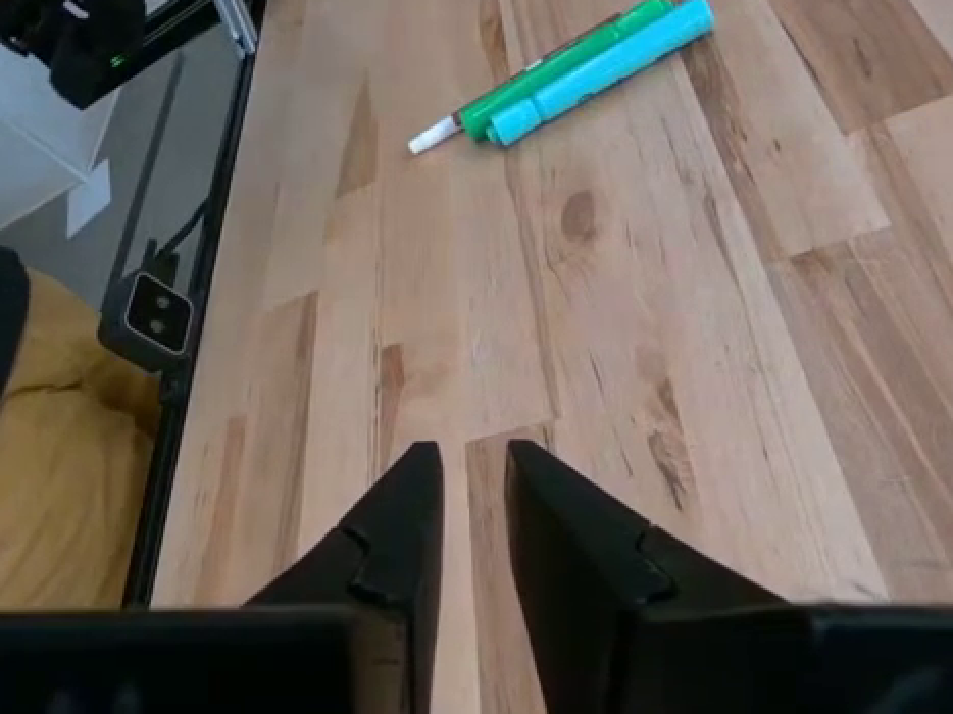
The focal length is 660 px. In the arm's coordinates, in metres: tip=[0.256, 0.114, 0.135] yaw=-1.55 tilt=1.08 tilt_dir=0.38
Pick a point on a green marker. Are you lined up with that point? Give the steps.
Green marker: pixel (474, 117)
Going straight down, the gripper lands at: (699, 634)
Offset right in the picture ≈ -0.051 m
Offset up in the picture ≈ 0.272 m
Picture right, in the arm's axes = (cos(yaw), sin(yaw)) = (cos(-1.55), sin(-1.55)) = (0.021, -1.000)
Picture up, in the arm's axes = (-sin(yaw), cos(yaw)) = (1.000, 0.021)
Move = offset right · picture right + offset up · picture up = -0.051 · (0.021, -1.000) + 0.272 · (1.000, 0.021) = (0.271, 0.057) m
Target = tip + move = (0.256, 0.114) + (0.271, 0.057) = (0.527, 0.171) m
Distance to move = √(0.271² + 0.057²) = 0.277 m
Lined up (within 0.02 m)? 0.277 ≥ 0.02, so no
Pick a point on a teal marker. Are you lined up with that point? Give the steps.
Teal marker: pixel (686, 23)
Going straight down, the gripper lands at: (699, 634)
Offset right in the picture ≈ 0.063 m
Offset up in the picture ≈ 0.272 m
Picture right, in the arm's axes = (cos(yaw), sin(yaw)) = (cos(-1.55), sin(-1.55)) = (0.021, -1.000)
Picture up, in the arm's axes = (-sin(yaw), cos(yaw)) = (1.000, 0.021)
Move = offset right · picture right + offset up · picture up = 0.063 · (0.021, -1.000) + 0.272 · (1.000, 0.021) = (0.273, -0.057) m
Target = tip + move = (0.256, 0.114) + (0.273, -0.057) = (0.529, 0.057) m
Distance to move = √(0.273² + (-0.057)²) = 0.279 m
Lined up (within 0.02 m)? 0.279 ≥ 0.02, so no
